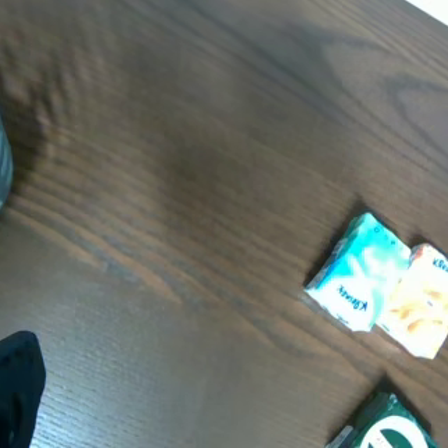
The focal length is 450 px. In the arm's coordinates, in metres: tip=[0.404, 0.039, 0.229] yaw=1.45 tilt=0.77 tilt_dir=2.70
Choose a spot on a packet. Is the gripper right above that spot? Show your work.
Packet: at (359, 274)
Going straight down, the gripper lands at: (156, 331)
Offset right in the picture ≈ 0.140 m
Offset up in the picture ≈ 0.041 m
Picture right, in the arm's axes = (cos(yaw), sin(yaw)) = (cos(1.45), sin(1.45)) = (0.121, 0.993)
Picture up, in the arm's axes = (-sin(yaw), cos(yaw)) = (-0.993, 0.121)
Move = offset right × picture right + offset up × picture up = 0.140 × (0.121, 0.993) + 0.041 × (-0.993, 0.121) = (-0.024, 0.144) m
New position = tip + move = (0.404, 0.039) + (-0.024, 0.144) = (0.380, 0.183) m
Distance to move = √((-0.024)² + 0.144²) = 0.146 m
Lined up (within 0.02 m)? 0.146 ≥ 0.02, so no
